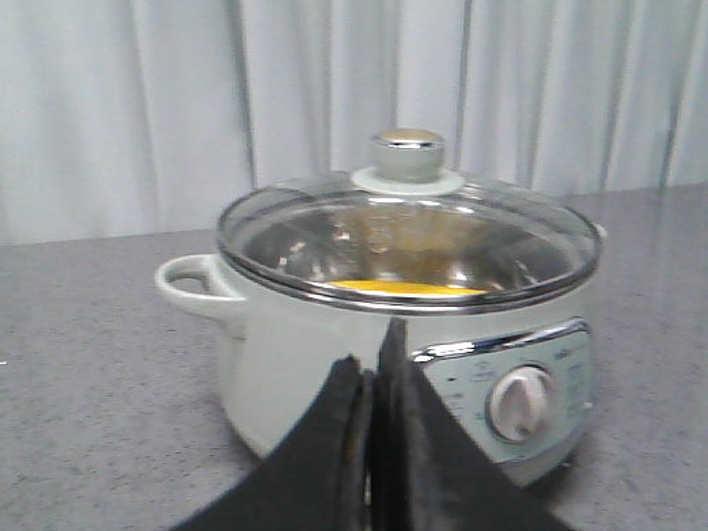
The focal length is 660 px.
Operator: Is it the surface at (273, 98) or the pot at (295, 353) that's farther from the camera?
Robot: The surface at (273, 98) is further away.
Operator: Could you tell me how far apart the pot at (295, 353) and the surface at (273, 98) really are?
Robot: approx 51.5 centimetres
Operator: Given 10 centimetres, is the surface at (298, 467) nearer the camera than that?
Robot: Yes
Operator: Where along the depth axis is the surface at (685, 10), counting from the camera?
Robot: Estimated at 94.2 centimetres.
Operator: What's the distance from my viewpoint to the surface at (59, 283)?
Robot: Looks like 67.7 centimetres.
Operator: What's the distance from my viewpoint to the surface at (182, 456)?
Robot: Close to 42.8 centimetres.
